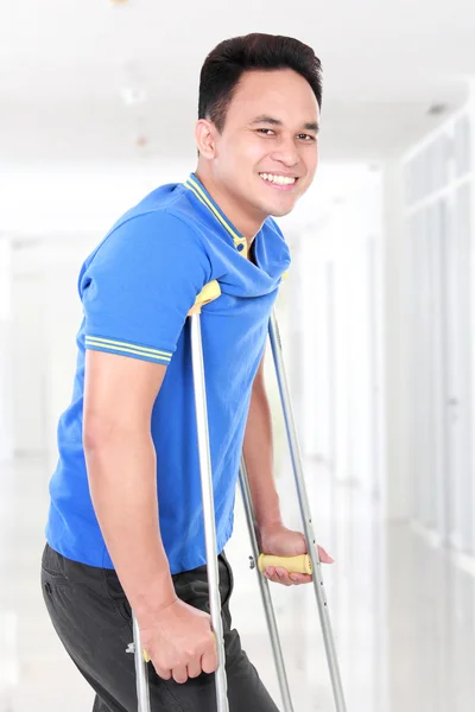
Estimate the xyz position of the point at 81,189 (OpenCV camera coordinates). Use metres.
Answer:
(-1.79, -1.91, 12.16)

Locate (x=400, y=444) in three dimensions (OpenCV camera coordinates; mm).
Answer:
(1469, 796, 9555)

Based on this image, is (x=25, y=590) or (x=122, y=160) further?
(x=122, y=160)

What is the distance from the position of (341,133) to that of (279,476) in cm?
469

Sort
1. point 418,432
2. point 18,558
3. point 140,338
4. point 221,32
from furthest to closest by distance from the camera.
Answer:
point 418,432
point 18,558
point 221,32
point 140,338

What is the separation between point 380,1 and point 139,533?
4.53m

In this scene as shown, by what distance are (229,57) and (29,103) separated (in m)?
6.29

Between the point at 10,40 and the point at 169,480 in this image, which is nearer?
the point at 169,480

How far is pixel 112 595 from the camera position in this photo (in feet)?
5.45

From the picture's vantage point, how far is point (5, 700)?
421 cm

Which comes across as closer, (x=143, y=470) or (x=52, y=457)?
(x=143, y=470)

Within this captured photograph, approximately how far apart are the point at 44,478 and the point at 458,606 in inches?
327

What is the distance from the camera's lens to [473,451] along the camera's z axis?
23.8 ft

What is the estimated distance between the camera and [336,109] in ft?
25.8

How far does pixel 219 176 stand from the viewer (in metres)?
1.69

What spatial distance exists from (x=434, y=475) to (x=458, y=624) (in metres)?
3.34

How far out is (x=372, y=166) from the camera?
402 inches

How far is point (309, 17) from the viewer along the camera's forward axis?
570 centimetres

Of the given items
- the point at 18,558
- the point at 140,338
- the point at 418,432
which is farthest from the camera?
the point at 418,432

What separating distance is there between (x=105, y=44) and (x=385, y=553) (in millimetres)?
3853

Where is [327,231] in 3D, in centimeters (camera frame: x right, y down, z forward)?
(122, -169, 1445)

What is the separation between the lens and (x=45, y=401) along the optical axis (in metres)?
17.3

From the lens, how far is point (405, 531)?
28.1 ft
